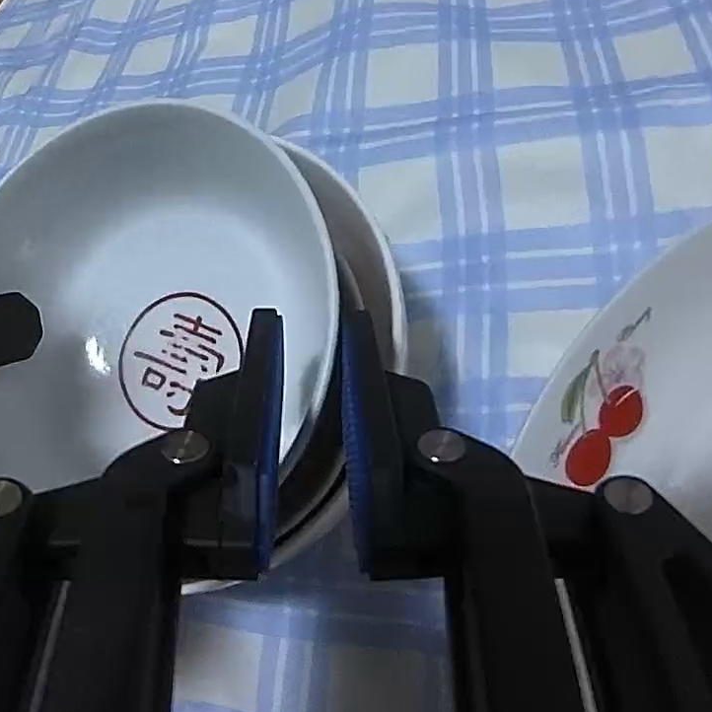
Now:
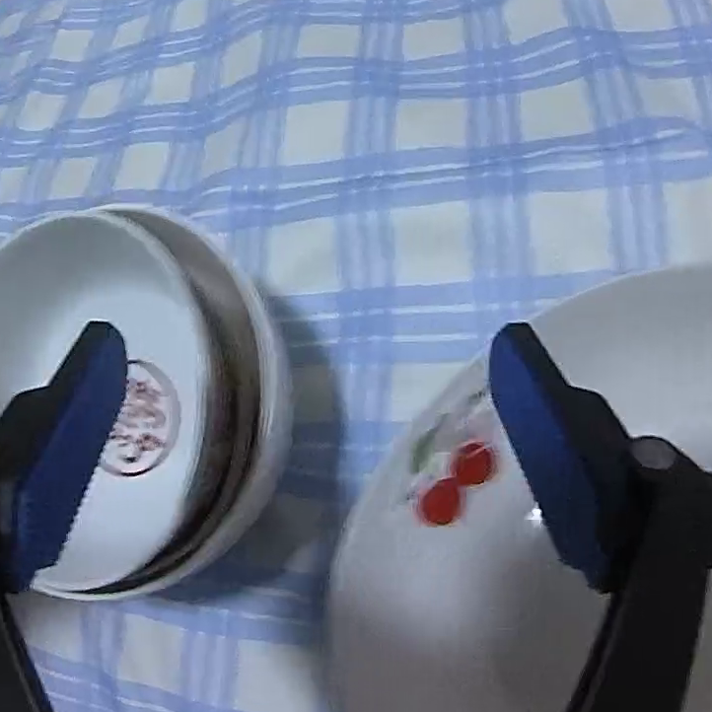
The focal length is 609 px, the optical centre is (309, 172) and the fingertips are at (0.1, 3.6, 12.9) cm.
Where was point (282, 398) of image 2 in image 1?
[403, 353]
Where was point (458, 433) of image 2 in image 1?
[608, 374]
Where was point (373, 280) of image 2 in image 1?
[479, 224]
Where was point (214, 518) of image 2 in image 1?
[316, 498]
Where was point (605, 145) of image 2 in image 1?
out of view
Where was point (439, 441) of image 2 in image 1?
[589, 384]
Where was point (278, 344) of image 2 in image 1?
[399, 292]
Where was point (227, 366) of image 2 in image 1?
[342, 316]
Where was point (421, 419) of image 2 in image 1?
[573, 356]
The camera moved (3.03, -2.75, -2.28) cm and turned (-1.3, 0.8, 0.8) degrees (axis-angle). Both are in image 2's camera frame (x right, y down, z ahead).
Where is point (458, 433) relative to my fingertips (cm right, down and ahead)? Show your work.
In image 1: (608, 374)
Lens distortion: too large to triangulate
Depth ≈ 15.5 cm
Right of the camera ≈ 4.1 cm
Down from the camera ≈ 7.3 cm
From the fingertips = (right, down, depth) - fingertips = (4.1, 7.3, 15.5) - (0.1, 3.6, 12.9) = (4.0, 3.7, 2.6) cm
Between the fingers? no
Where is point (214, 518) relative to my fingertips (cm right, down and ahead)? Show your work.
In image 1: (316, 498)
Lens distortion: too large to triangulate
Depth ≈ 14.1 cm
Right of the camera ≈ -2.5 cm
Down from the camera ≈ 9.1 cm
From the fingertips = (right, down, depth) - fingertips = (-2.5, 9.1, 14.1) - (0.1, 3.6, 12.9) = (-2.6, 5.5, 1.2) cm
Between the fingers? no
